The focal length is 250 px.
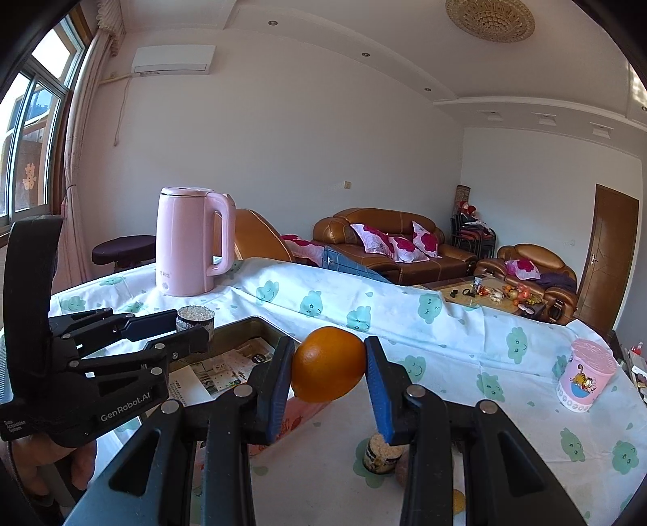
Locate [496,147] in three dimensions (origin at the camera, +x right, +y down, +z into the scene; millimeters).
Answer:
(2935, -2264, 3090)

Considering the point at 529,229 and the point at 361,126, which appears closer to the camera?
the point at 361,126

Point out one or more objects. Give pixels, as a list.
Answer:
- pink cup (584, 376)

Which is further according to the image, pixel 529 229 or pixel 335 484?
pixel 529 229

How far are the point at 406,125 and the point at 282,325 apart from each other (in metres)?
3.560

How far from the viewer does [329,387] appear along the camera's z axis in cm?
10.4

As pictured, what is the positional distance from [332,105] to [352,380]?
9.694 feet

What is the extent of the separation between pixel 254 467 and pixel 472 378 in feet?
0.993

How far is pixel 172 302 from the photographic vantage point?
0.419 m

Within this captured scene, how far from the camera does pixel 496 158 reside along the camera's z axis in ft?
10.324

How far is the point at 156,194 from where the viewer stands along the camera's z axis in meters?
1.718

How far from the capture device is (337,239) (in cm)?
242.8

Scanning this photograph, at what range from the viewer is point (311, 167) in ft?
7.990

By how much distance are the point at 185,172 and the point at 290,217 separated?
3.845ft

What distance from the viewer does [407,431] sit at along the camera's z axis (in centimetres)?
6.3

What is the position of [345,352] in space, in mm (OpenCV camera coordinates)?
(8, 32, 105)

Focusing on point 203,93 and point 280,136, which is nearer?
point 203,93

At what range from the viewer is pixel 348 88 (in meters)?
2.303
